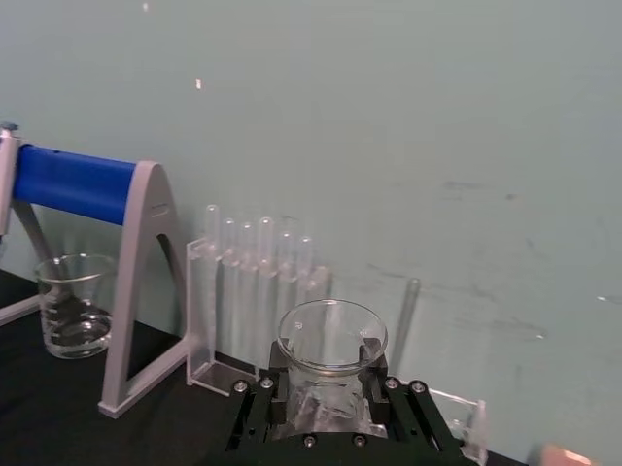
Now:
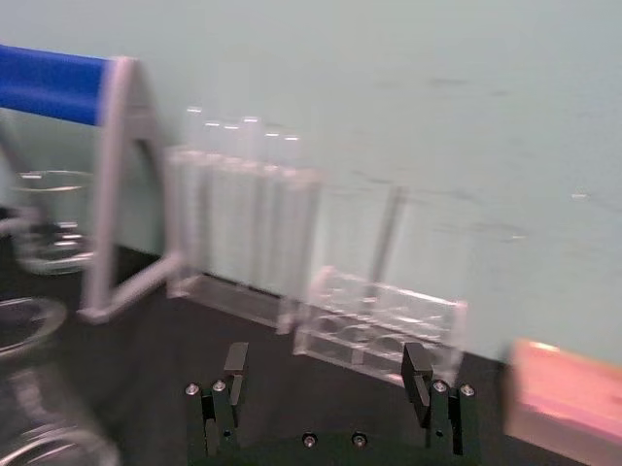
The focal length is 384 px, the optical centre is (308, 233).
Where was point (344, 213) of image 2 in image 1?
[358, 304]
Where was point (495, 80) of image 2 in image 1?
[504, 183]
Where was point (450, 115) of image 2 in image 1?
[461, 215]
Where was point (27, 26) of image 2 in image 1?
[66, 124]
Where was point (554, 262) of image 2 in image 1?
[580, 365]
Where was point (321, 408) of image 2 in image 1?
out of view
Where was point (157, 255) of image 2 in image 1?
[175, 336]
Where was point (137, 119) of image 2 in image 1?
[157, 218]
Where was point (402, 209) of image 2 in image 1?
[417, 303]
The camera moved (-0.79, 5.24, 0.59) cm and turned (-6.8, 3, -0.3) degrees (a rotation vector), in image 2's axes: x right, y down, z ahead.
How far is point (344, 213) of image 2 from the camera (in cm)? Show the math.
In image 1: (358, 304)
Lens distortion: small
Corrected for the turn = (358, 304) rotated by (6.8, -3, 0.3) degrees = (337, 258)
Disparity in y = 258 - 213 = 45 px
Pixels from centre = 258 - 233 = 25 px
Depth = (focal length * move down - pixels from centre * move ahead) / disparity = (384 * 5.24 - 25 * 0.59) / 45 = (2012.16 - 14.75) / 45 = 1997.41 / 45 = 44.4 cm
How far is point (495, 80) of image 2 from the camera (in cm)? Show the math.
In image 1: (504, 183)
Lens distortion: small
Corrected for the turn = (504, 183) rotated by (6.8, -3, 0.3) degrees = (484, 139)
Disparity in y = 139 - 80 = 59 px
Pixels from centre = 139 - 233 = -94 px
Depth = (focal length * move down - pixels from centre * move ahead) / disparity = (384 * 5.24 - (-94) * 0.59) / 59 = (2012.16 - (-55.46)) / 59 = 2067.62 / 59 = 35.0 cm
